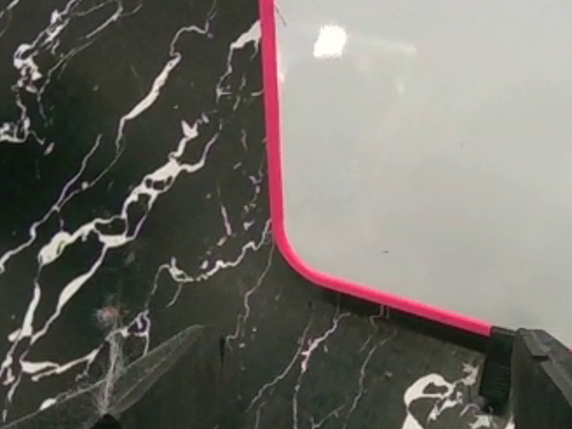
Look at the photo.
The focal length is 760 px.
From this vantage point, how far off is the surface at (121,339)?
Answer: From where the picture was taken, the surface at (121,339) is about 0.387 metres away.
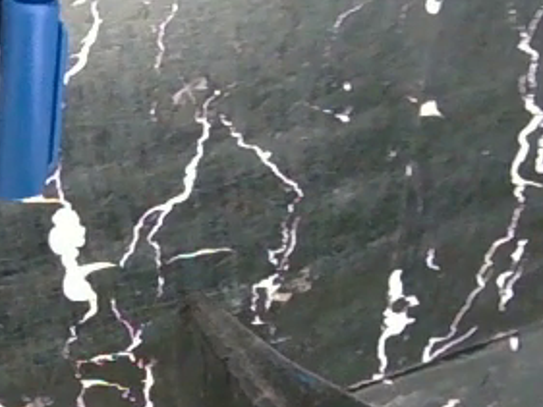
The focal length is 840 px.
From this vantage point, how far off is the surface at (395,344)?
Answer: From where the picture was taken, the surface at (395,344) is about 0.277 metres away.
